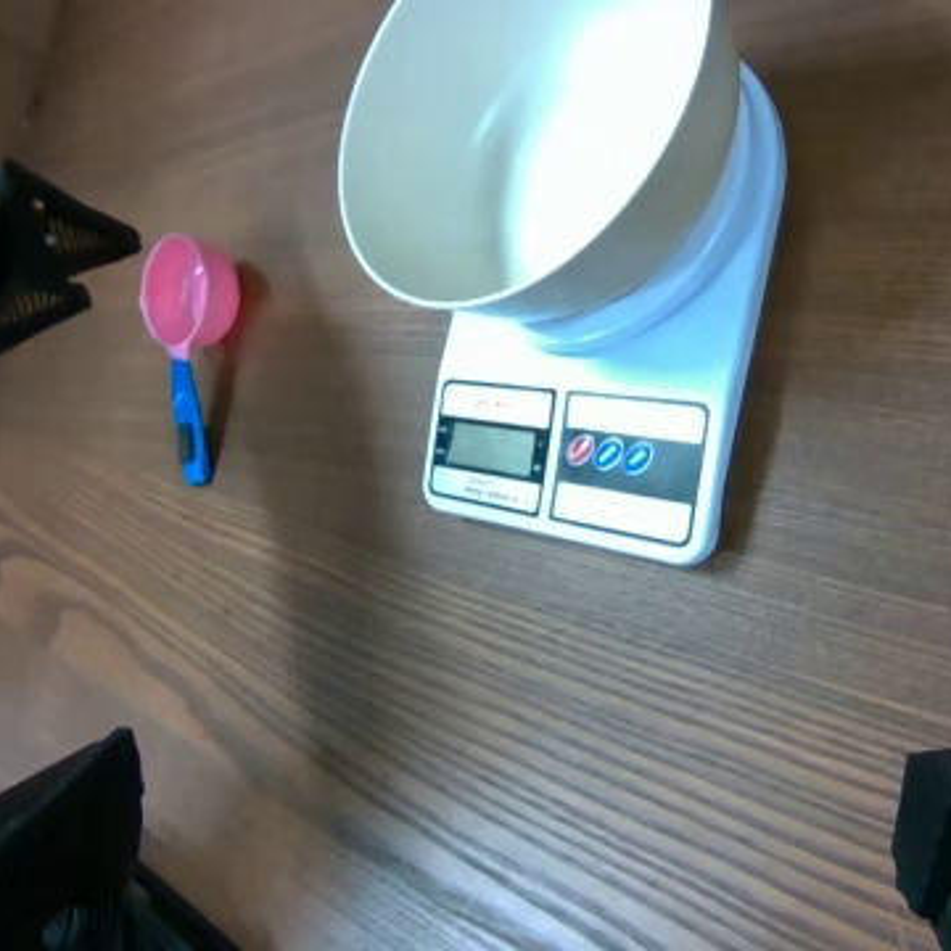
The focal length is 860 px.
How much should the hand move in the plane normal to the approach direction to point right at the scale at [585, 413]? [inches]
right: 0.8, down: 2.1
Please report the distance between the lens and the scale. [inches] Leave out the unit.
14.1
